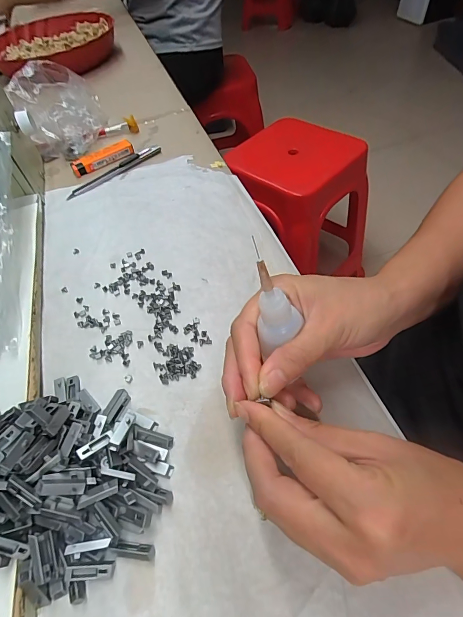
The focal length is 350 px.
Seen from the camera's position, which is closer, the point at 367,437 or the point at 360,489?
the point at 360,489

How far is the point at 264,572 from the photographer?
0.605 feet

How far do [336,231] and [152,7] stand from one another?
31.63 inches

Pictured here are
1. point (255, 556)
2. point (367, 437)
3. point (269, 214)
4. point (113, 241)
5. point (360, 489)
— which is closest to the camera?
point (360, 489)

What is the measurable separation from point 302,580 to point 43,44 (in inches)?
38.41

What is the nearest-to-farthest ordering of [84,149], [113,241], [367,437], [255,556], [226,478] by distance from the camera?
[367,437], [255,556], [226,478], [113,241], [84,149]

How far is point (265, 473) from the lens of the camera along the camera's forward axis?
0.521ft

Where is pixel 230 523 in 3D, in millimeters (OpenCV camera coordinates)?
(-1, 124, 200)

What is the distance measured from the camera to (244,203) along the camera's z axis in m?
0.380

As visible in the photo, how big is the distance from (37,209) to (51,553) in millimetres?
329

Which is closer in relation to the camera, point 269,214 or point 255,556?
point 255,556

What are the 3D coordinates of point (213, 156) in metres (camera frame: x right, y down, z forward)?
(-0.023, -0.188, 0.436)

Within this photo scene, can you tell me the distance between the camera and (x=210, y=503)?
0.207 m

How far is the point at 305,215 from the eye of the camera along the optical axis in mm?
831

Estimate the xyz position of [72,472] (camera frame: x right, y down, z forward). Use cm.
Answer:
(-9.4, 9.8, 20.5)

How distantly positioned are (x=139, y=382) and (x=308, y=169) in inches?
28.79

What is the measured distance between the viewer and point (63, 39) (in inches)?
28.48

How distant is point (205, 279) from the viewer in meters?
0.315

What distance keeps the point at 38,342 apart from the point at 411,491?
0.875 feet

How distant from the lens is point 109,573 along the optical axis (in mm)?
189

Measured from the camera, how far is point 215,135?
1619mm

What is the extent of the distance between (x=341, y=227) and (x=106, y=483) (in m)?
1.104

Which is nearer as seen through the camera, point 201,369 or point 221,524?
point 221,524
